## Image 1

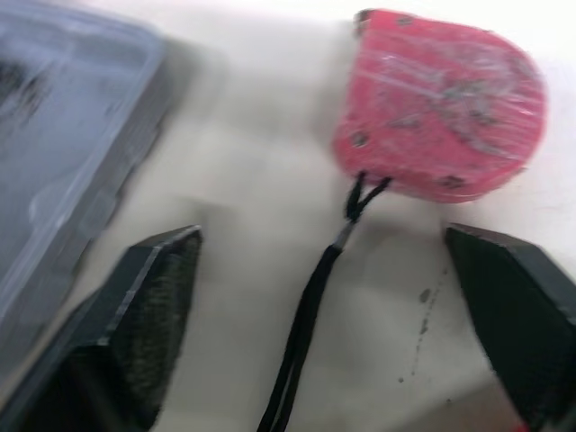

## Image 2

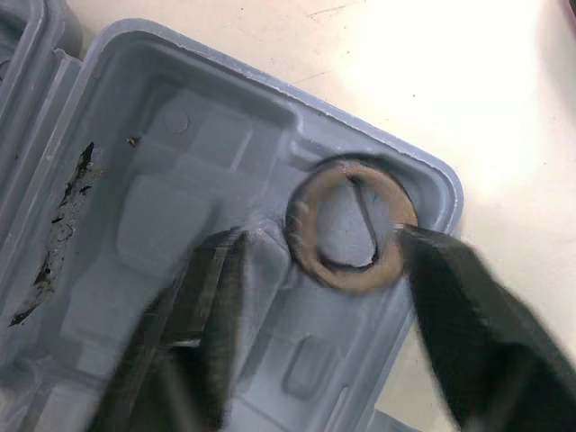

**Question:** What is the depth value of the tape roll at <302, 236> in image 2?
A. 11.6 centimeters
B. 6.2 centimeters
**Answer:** A

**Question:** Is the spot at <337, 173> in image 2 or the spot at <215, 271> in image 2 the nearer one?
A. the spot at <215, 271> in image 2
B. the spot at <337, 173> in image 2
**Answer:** A

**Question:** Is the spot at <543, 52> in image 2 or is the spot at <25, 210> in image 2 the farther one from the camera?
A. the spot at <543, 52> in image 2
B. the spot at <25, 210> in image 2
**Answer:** A

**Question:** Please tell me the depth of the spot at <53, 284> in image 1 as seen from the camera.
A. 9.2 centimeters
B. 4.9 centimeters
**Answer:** A

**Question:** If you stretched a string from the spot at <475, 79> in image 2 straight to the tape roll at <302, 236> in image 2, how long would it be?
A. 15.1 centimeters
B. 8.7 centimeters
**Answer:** B

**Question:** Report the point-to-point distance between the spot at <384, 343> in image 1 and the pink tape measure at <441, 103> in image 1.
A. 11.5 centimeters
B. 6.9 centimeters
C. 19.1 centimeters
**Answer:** B

